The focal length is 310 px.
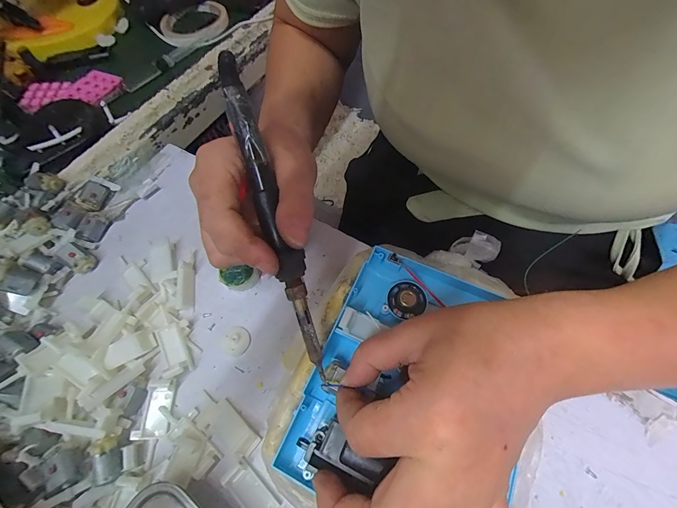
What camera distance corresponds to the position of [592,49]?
0.15 m

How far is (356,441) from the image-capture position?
149mm

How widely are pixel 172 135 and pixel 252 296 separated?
0.24 meters

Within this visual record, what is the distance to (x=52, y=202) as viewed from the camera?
306 mm

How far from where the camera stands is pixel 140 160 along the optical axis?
1.124 ft

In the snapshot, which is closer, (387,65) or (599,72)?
(599,72)

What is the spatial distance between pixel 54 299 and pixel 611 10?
0.43 meters

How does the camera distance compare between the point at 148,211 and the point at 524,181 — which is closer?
the point at 524,181

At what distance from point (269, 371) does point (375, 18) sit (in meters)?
0.28

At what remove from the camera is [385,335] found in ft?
0.59

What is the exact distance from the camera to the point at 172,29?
460mm

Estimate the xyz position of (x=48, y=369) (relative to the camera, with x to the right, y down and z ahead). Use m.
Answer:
(-0.215, 0.086, 0.233)

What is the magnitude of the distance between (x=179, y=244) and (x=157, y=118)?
6.65 inches

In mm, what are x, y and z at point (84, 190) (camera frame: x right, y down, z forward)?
(-255, -63, 316)

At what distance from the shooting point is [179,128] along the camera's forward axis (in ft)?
1.26

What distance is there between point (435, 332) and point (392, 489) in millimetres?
71

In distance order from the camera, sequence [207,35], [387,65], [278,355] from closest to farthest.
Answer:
1. [387,65]
2. [278,355]
3. [207,35]

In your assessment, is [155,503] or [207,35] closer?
[155,503]

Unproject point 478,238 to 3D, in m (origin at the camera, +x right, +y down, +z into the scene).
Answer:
(0.110, -0.012, 0.245)

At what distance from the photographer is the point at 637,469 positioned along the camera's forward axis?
215mm

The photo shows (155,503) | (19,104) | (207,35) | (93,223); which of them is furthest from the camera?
(207,35)

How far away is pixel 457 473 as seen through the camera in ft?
0.42

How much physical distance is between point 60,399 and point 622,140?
39.8cm
